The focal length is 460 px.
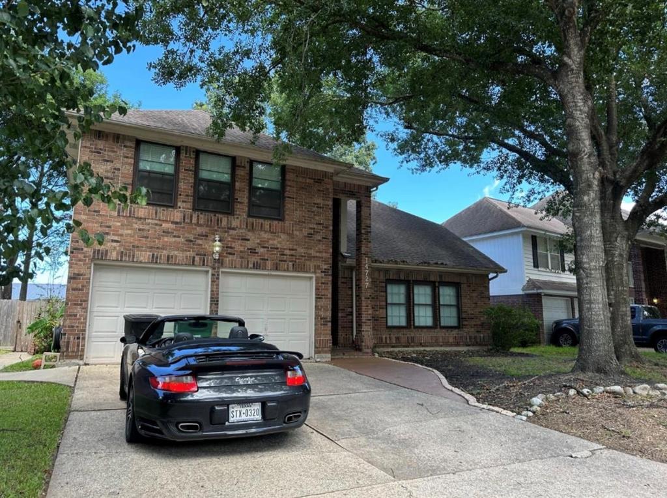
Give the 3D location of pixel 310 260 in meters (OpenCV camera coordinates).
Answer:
(-0.61, 0.30, 12.12)

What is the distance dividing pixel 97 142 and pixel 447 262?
1173 cm

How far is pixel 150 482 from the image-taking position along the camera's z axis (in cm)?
384

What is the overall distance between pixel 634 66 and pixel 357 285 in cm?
926

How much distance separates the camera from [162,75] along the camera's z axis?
32.2 ft

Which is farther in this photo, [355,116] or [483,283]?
[483,283]

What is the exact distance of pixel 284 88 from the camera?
33.3 ft

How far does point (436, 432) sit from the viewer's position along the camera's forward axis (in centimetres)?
552

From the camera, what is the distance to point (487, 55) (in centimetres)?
1007

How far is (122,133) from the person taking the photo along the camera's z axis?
1038cm

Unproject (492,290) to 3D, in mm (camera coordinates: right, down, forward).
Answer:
(7898, 2060, 22781)

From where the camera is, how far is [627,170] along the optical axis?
11375mm

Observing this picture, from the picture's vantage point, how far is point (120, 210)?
10266 millimetres

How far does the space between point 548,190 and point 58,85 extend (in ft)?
53.4

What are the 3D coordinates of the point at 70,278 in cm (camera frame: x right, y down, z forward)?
(-550, 62, 955)

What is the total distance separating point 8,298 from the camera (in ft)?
87.0

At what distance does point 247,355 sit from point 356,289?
9.19m

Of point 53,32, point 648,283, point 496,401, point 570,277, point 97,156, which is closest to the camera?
point 53,32

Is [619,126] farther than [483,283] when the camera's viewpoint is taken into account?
No

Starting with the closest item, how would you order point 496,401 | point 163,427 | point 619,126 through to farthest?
point 163,427, point 496,401, point 619,126

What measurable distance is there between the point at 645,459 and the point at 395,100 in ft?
36.5

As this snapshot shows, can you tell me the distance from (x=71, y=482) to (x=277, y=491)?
171 centimetres

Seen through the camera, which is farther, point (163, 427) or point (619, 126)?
point (619, 126)
